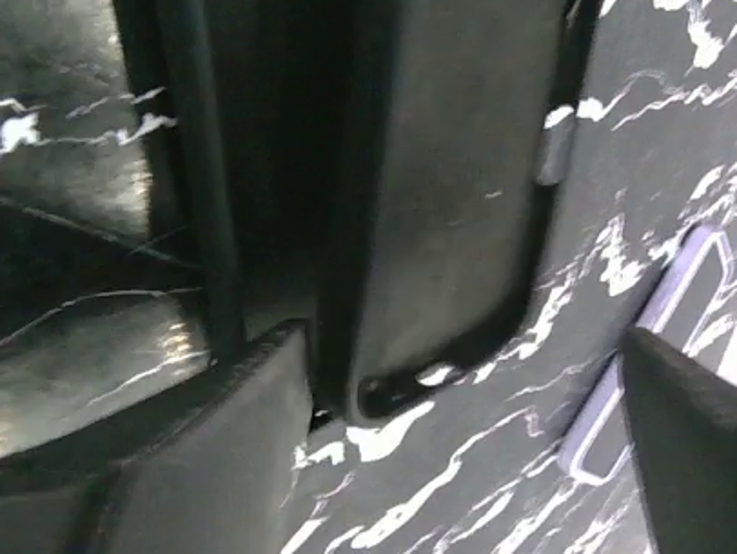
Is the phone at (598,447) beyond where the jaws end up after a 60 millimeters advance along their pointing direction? yes
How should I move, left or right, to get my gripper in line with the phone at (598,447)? right
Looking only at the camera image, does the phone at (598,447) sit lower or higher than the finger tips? lower
